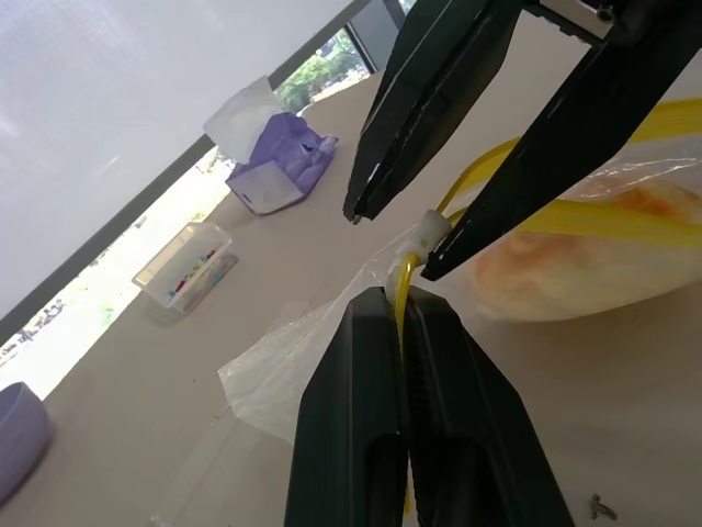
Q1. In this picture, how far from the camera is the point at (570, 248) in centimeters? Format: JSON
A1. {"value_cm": 14.6}

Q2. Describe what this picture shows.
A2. Black gripper jaws work at a yellow drawstring with a white toggle on a clear plastic bag holding a bread-like item, on a pale surface by a window with a clear container and a purple and white packet nearby.

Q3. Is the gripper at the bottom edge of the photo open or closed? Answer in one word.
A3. Closed

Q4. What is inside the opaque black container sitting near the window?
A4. The container near the window is clear rather than opaque black, and it holds some small colourful items.

